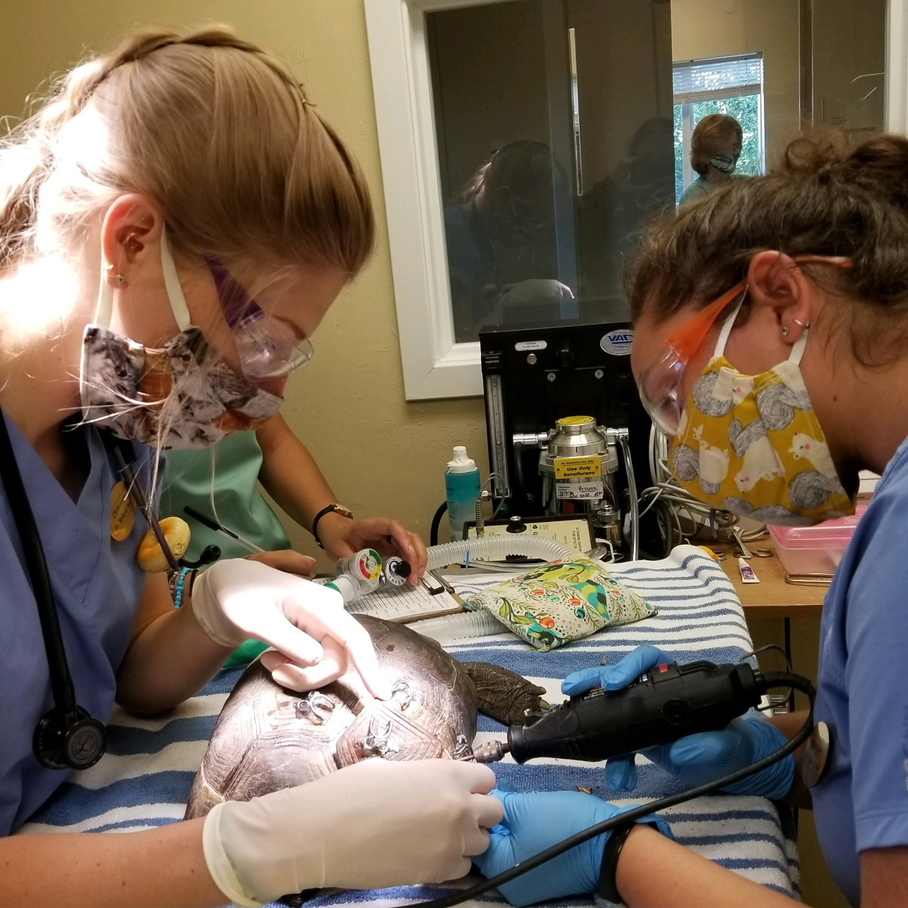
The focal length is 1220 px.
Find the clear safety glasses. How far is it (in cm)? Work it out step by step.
Position in the image: (686, 348)
Opposite edges: (643, 404), (837, 255)
Span in the image = √((837 − 643)² + (404 − 255)²) = 245 px
True span ≈ 17.4 cm
Distance = focal length × true span / span in the image = 1220 × 17.4 / 245 = 86.6 cm
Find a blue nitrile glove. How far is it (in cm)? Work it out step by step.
Position in the image: (694, 747)
Opposite edges: (565, 678), (790, 787)
Span in the image = √((790 − 565)² + (787 − 678)²) = 250 px
True span ≈ 17.6 cm
Distance = focal length × true span / span in the image = 1220 × 17.6 / 250 = 85.9 cm
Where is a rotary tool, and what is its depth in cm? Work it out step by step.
Position in the image: (637, 713)
Opposite edges: (473, 756), (778, 677)
Span in the image = √((778 − 473)² + (756 − 677)²) = 315 px
True span ≈ 21.5 cm
Distance = focal length × true span / span in the image = 1220 × 21.5 / 315 = 83.3 cm
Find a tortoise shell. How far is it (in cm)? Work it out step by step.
Position in the image: (336, 721)
Opposite edges: (202, 764), (521, 680)
Span in the image = √((521 − 202)² + (764 − 680)²) = 330 px
True span ≈ 23.6 cm
Distance = focal length × true span / span in the image = 1220 × 23.6 / 330 = 87.2 cm
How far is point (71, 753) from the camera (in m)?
0.841
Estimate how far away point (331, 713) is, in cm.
87.6
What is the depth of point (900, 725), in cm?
65.8
